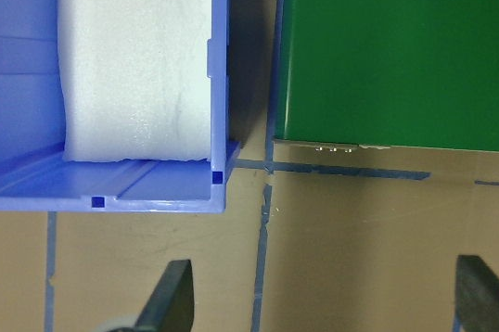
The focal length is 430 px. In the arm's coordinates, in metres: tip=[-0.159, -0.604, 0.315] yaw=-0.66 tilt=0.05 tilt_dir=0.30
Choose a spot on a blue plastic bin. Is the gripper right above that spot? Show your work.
Blue plastic bin: at (30, 177)
Where the gripper would land: (292, 145)
Error right in the image ≈ -0.243 m
Error up in the image ≈ -0.011 m
Image right, in the arm's axes = (cos(yaw), sin(yaw)) = (cos(-0.66), sin(-0.66)) = (0.790, -0.613)
Image up, in the arm's axes = (-sin(yaw), cos(yaw)) = (0.613, 0.790)
Move = error right * image right + error up * image up = -0.243 * (0.790, -0.613) + (-0.011) * (0.613, 0.790) = (-0.199, 0.140) m
Target = tip + move = (-0.159, -0.604) + (-0.199, 0.140) = (-0.358, -0.464) m
Length of the move = sqrt((-0.199)^2 + 0.140^2) = 0.243 m
Lined up (within 0.02 m)? 0.243 >= 0.02, so no
